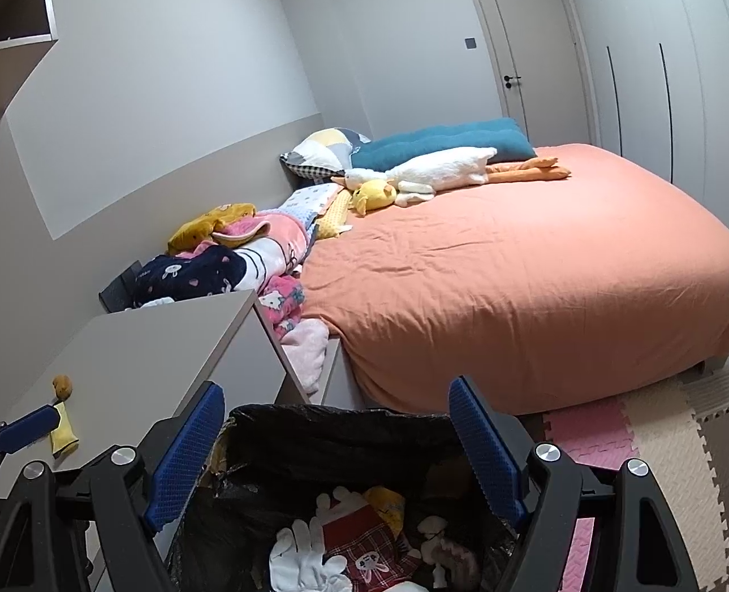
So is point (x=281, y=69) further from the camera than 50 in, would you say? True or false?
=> true
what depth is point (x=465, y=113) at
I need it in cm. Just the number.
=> 258
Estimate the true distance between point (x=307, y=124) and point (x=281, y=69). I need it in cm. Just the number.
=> 49
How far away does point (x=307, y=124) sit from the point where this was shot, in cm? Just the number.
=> 235
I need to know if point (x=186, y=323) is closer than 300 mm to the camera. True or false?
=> false
